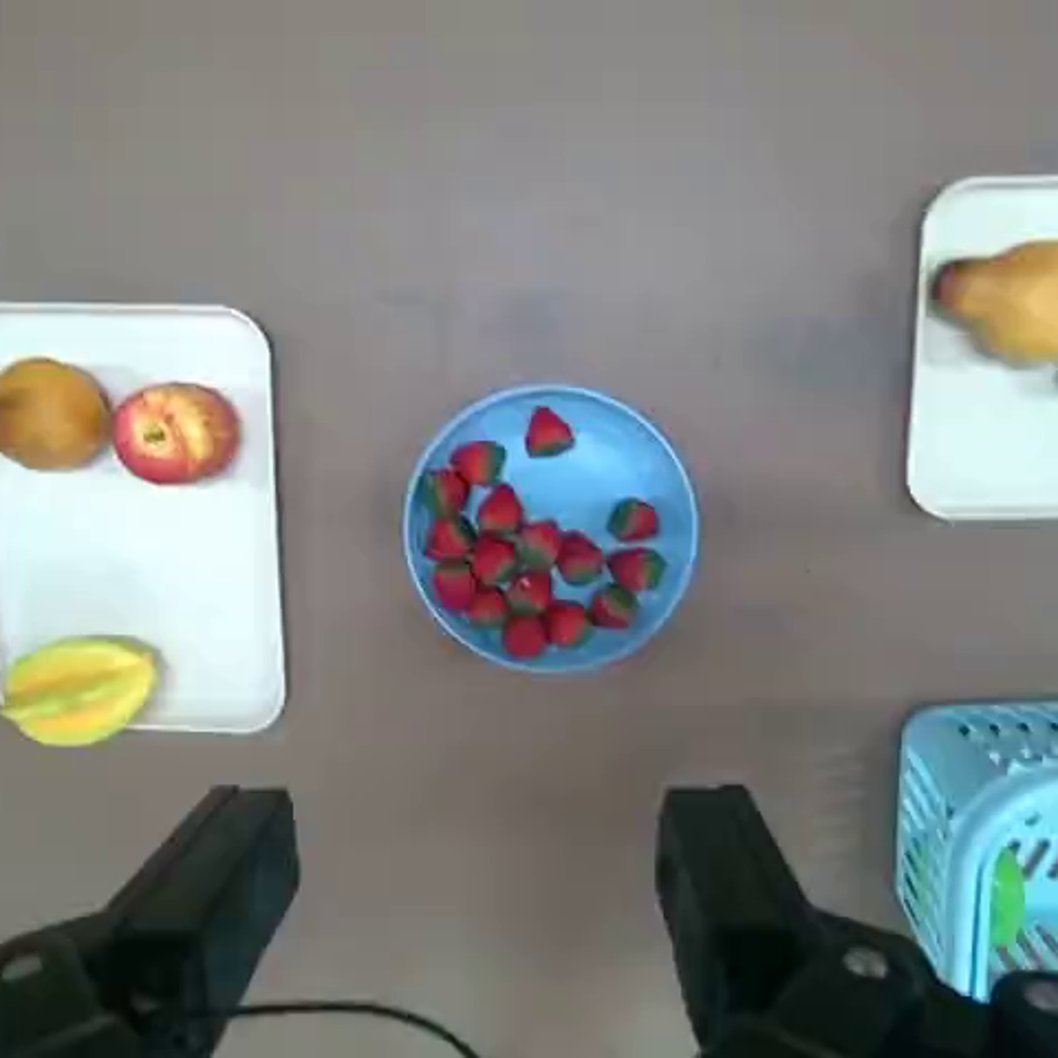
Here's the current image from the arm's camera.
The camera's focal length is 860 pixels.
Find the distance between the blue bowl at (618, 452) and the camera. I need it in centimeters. Its depth is about 58 cm.
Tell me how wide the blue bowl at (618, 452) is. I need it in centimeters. Something like 20 cm.
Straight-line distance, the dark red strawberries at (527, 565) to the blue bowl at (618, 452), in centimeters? About 10 cm.
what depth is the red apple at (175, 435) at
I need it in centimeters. The camera is 54 cm from the red apple at (175, 435).
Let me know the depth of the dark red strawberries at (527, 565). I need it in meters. Its depth is about 0.58 m.
